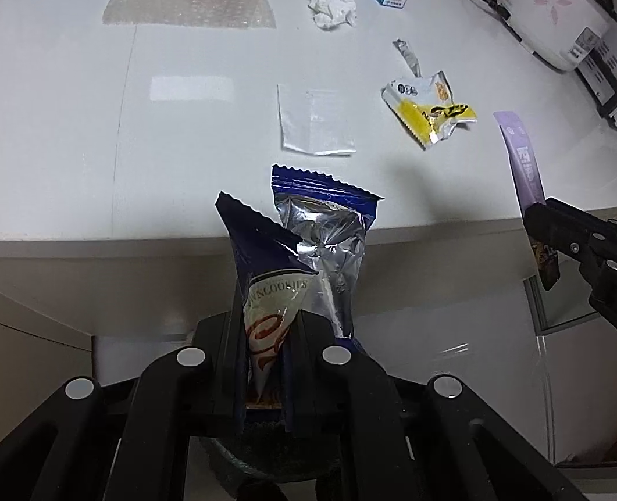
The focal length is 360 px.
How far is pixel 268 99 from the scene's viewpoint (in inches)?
11.17

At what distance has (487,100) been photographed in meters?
0.39

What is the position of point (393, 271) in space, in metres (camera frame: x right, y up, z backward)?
(0.123, -0.032, -0.511)

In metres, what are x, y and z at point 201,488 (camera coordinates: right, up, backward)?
(-0.266, -0.680, -0.811)

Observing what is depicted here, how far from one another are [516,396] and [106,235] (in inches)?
61.23

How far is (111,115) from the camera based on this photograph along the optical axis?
235mm

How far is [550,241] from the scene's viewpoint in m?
0.16

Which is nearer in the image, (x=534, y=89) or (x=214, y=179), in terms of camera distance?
(x=214, y=179)

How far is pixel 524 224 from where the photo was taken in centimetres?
17.7

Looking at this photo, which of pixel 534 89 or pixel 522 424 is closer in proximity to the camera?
pixel 534 89

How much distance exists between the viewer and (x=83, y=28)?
0.843ft

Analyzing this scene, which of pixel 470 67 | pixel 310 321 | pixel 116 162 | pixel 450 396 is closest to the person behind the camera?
pixel 450 396

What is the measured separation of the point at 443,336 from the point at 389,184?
1073 millimetres

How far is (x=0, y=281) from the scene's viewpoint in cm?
31.4

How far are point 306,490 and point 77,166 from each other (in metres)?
1.01

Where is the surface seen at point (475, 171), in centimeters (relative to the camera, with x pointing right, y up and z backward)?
(17.2, 7.4, -33.0)

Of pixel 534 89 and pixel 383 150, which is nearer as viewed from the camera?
pixel 383 150

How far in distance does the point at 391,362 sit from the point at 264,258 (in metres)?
1.12

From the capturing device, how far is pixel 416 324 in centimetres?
118.5

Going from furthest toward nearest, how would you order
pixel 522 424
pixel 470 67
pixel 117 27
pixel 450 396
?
pixel 522 424 → pixel 470 67 → pixel 117 27 → pixel 450 396

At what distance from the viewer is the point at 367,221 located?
0.13 metres

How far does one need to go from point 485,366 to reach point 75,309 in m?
1.33

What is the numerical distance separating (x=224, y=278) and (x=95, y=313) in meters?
0.29
